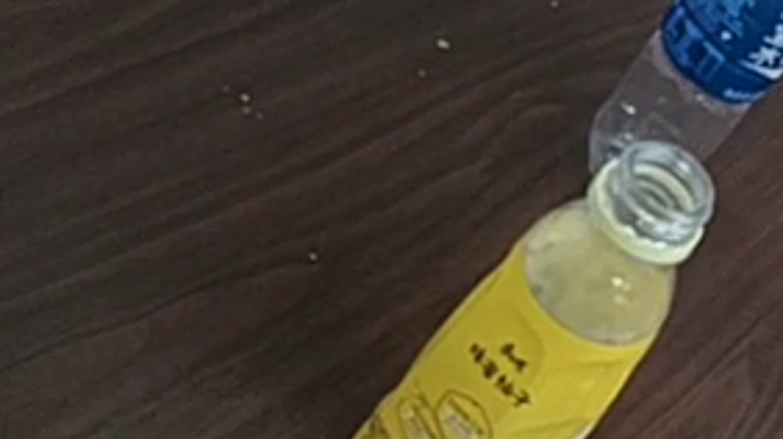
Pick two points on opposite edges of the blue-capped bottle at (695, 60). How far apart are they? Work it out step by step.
True size: about 6.2 cm
Endpoints: (655, 33), (756, 102)
Apparent size = sqrt((756 - 655)^2 + (102 - 33)^2) = 122 px
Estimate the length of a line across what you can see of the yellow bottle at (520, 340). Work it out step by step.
True size: about 5.3 cm
Endpoints: (469, 295), (602, 413)
Apparent size = sqrt((602 - 469)^2 + (413 - 295)^2) = 178 px
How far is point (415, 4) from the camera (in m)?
0.59
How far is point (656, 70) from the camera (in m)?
0.48
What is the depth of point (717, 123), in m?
0.48
